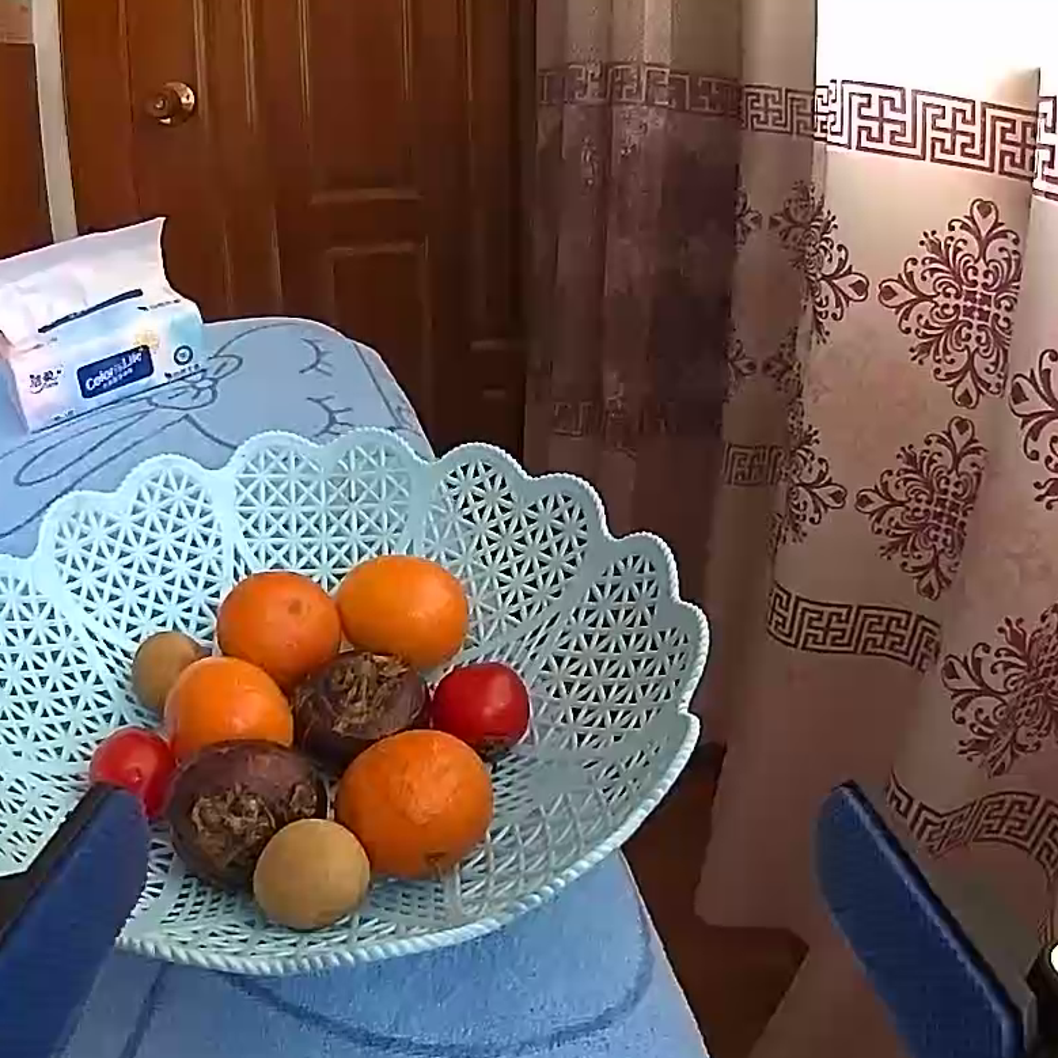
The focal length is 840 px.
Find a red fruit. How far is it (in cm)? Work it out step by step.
Location: (480, 705)
Edge pixels: (441, 680), (526, 728)
Size in the image = √((526 − 441)² + (728 − 680)²) = 98 px
Real size ≈ 2.8 cm
Distance from the camera = focal length × real size ÷ size in the image = 840 × 2.8 ÷ 98 = 24.0 cm
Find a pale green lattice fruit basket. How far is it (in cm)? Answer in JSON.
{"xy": [577, 606], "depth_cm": 26.5}
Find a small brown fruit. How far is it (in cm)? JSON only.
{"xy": [314, 869], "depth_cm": 17.6}
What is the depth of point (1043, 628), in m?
0.361
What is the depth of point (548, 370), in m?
1.042
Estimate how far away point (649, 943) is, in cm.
19.8
